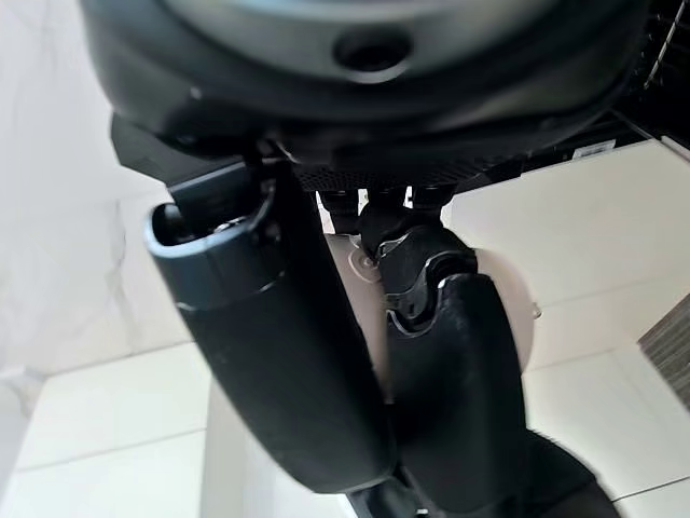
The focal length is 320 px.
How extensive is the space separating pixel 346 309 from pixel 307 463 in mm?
41

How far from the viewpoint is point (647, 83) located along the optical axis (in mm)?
384

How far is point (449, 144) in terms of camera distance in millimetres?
58

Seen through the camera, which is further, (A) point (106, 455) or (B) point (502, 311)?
(A) point (106, 455)

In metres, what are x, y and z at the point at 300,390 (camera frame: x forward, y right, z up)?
(0.073, -0.010, -0.027)

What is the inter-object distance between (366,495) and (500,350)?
91 mm

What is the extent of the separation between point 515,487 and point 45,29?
0.87 metres

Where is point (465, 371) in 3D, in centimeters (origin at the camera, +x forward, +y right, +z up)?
(8.7, 3.3, -2.7)

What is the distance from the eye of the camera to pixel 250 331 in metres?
0.07

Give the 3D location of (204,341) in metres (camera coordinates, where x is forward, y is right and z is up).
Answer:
(0.067, -0.028, -0.015)

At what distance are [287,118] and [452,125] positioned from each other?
0.03m

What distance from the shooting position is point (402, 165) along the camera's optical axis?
0.225ft

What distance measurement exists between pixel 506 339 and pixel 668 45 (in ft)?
1.64

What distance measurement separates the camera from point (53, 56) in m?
0.57

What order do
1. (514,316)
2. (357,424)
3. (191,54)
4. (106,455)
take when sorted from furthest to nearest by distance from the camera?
(106,455) > (514,316) > (357,424) > (191,54)

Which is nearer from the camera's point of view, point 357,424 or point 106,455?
point 357,424

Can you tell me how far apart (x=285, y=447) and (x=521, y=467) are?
2.62 inches

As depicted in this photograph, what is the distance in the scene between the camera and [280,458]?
0.08 meters

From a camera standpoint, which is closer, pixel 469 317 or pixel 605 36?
pixel 605 36

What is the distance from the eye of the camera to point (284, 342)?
0.07 m

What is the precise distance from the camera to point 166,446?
94.2 centimetres

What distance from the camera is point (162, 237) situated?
2.44 inches

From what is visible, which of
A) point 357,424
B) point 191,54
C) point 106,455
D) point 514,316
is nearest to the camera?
point 191,54
